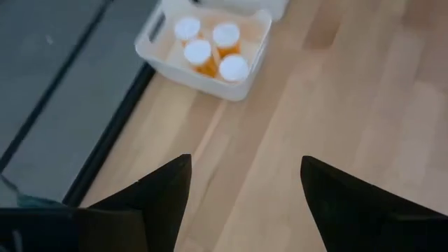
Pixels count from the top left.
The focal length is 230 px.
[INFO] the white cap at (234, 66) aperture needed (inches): 1.7
